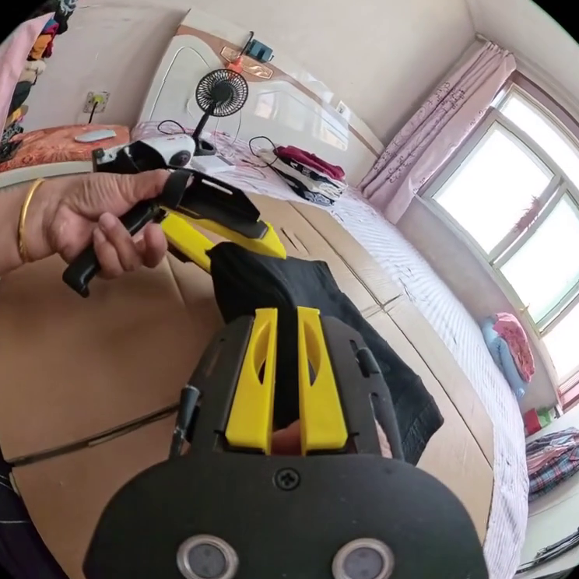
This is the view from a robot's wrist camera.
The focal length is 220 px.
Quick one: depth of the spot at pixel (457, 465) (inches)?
11.3
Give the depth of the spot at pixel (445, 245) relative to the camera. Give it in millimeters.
1756
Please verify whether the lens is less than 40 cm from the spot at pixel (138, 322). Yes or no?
Yes.
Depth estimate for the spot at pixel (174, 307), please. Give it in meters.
0.253
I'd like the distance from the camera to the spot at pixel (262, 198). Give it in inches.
25.8
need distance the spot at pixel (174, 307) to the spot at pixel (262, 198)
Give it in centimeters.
51.0
